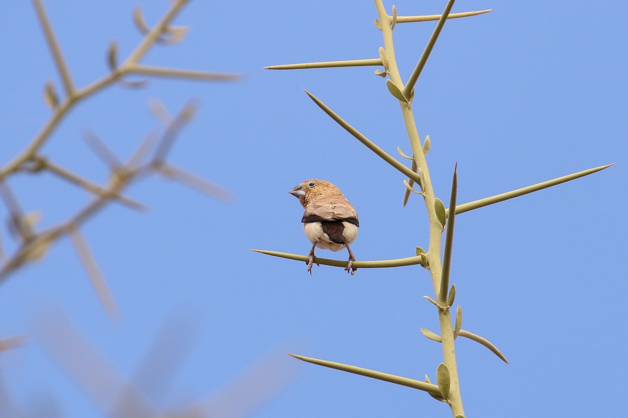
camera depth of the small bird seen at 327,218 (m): 0.731
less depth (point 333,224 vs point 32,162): point 32,162
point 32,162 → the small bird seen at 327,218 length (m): 0.349
